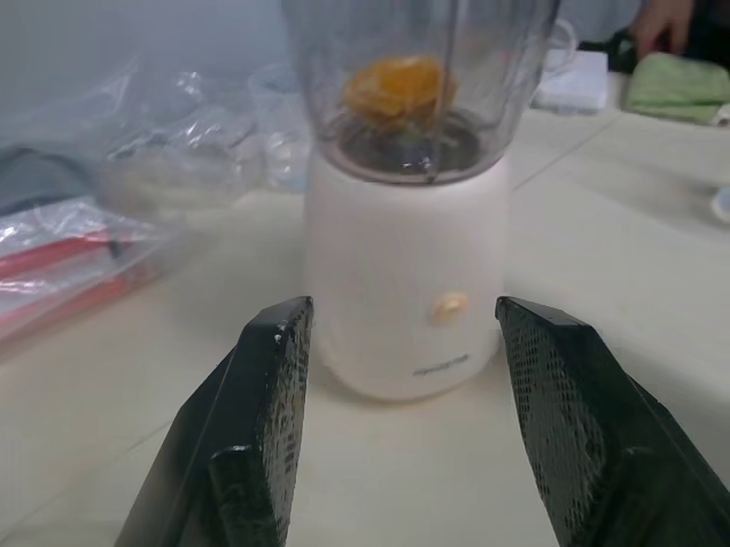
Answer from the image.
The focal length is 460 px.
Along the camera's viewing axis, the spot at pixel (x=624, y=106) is 622 millimeters out.
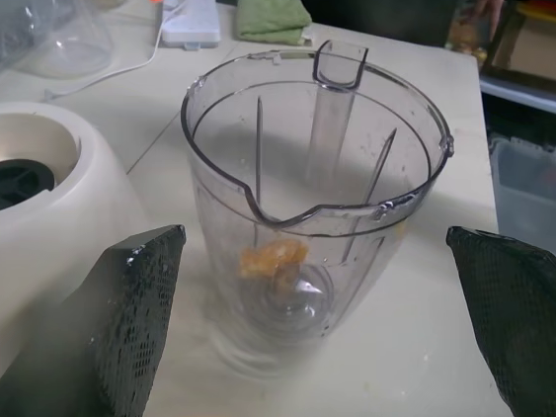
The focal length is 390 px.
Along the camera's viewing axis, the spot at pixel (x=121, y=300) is 62 millimeters out.
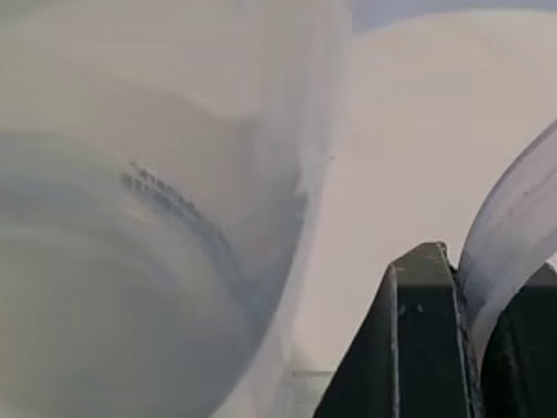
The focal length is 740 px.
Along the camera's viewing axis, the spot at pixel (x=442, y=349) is 68 millimeters out.
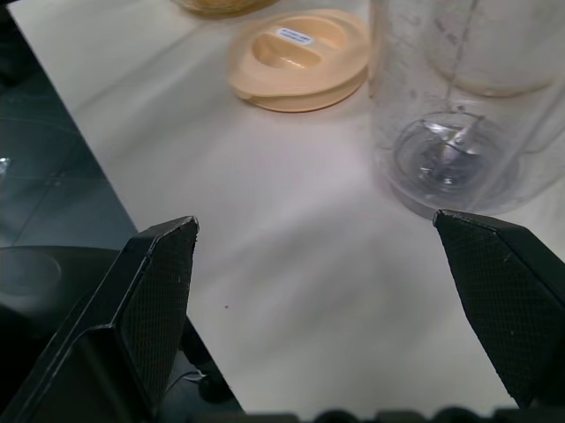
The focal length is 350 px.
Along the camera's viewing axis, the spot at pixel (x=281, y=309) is 185 millimeters out.
